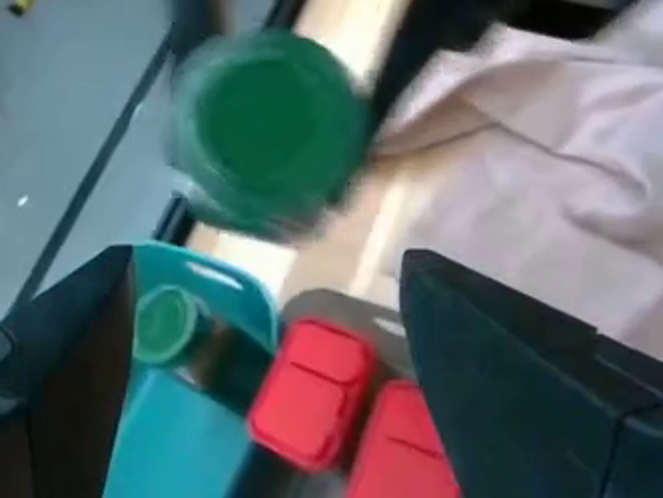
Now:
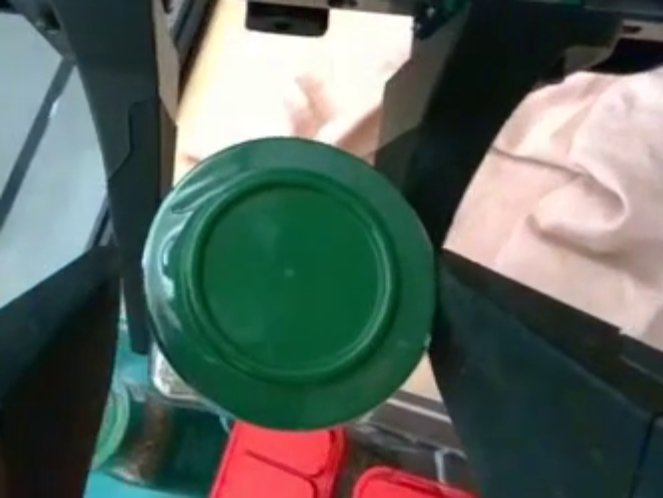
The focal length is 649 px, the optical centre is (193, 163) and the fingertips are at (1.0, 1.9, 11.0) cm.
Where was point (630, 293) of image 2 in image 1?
[647, 273]
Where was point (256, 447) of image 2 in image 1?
[298, 356]
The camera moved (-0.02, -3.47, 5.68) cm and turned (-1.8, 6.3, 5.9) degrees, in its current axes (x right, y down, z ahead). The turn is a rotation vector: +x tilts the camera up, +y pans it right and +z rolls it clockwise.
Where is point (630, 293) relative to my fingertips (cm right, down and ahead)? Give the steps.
Match in image 1: (647, 273)
Lens distortion: small
With the camera's turn undone = (647, 273) rotated by (1.8, -6.3, -5.9) degrees = (554, 205)
Shift in y = 205 - 293 = -88 px
Pixels from centre = 205 - 163 = 42 px
Depth = (focal length * move down - pixels from centre * move ahead) / shift = (649 * (-3.47) - 42 * 5.68) / (-88) = (-2252.03 - 238.56) / (-88) = -2490.59 / (-88) = 28.3 cm
Right of the camera: about 19.3 cm
Down from the camera: about 5.7 cm
From the fingertips = (right, down, depth) - fingertips = (19.3, 5.7, 28.3) - (1.0, 1.9, 11.0) = (18.3, 3.8, 17.3) cm
Between the fingers? no
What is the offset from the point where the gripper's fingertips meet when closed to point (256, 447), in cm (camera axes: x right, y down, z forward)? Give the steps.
Match in image 1: (298, 356)
Lens distortion: small
With the camera's turn undone = (298, 356) rotated by (1.8, -6.3, -5.9) degrees = (243, 324)
Shift in y = 324 - 447 = -123 px
Pixels from centre = 324 - 163 = 161 px
Depth = (focal length * move down - pixels from centre * move ahead) / shift = (649 * (-3.47) - 161 * 5.68) / (-123) = (-2252.03 - 914.48) / (-123) = -3166.51 / (-123) = 25.7 cm
Right of the camera = (x - centre x) * depth / focal length = (256 - 193) * 25.7 / 649 = 2.5 cm
Down from the camera = (y - centre y) * depth / focal length = (447 - 163) * 25.7 / 649 = 11.2 cm
From the fingertips = (right, down, depth) - fingertips = (2.5, 11.2, 25.7) - (1.0, 1.9, 11.0) = (1.5, 9.3, 14.7) cm
Between the fingers? no
